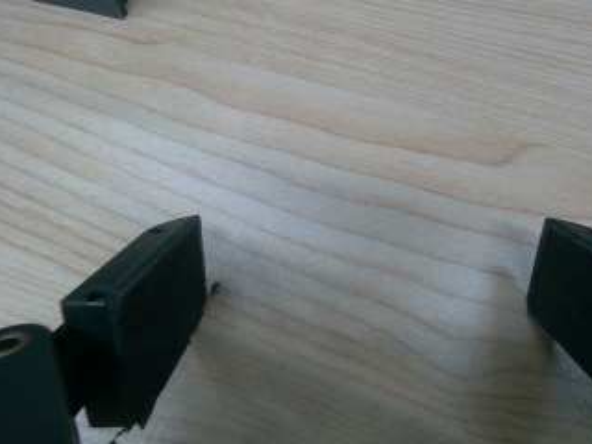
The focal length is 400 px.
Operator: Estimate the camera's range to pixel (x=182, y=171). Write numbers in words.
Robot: thirteen centimetres
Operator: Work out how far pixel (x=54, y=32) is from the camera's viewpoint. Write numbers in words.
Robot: sixteen centimetres
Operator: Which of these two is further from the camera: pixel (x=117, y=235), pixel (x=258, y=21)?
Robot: pixel (x=258, y=21)
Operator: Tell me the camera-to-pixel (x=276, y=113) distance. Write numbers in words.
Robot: thirteen centimetres
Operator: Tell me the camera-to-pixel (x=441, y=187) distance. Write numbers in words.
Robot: eleven centimetres
